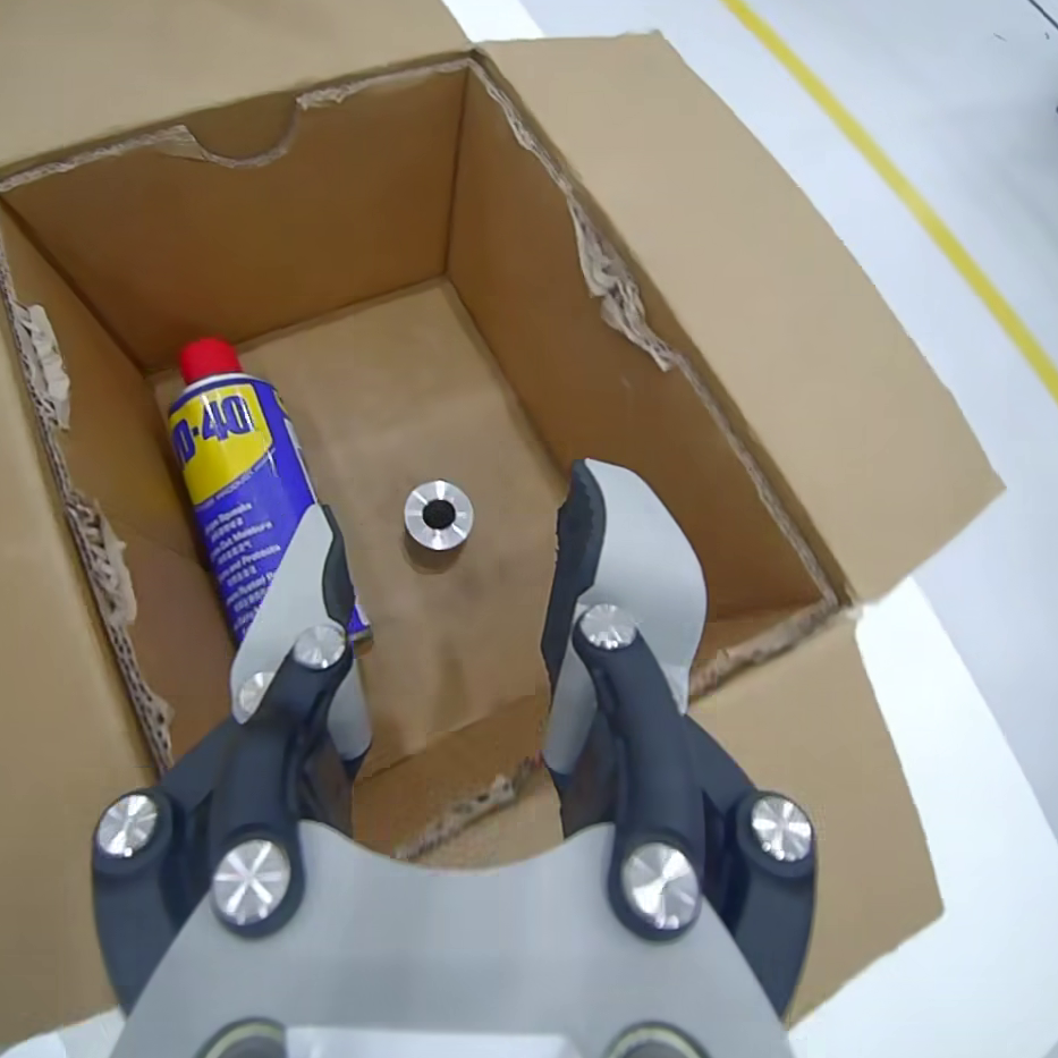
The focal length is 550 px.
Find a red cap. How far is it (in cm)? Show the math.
Position in the image: (209, 360)
Endpoints: (179, 365), (236, 352)
Size in pixels = √((236 − 179)² + (365 − 352)²) = 58 px
True size ≈ 3.2 cm
Depth = focal length × true size ÷ size in pixels = 550 × 3.2 ÷ 58 = 30.3 cm
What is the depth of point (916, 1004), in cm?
29.7
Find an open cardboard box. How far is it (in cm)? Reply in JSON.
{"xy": [704, 230], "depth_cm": 23.7}
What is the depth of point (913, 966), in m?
0.303
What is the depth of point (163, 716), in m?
0.166
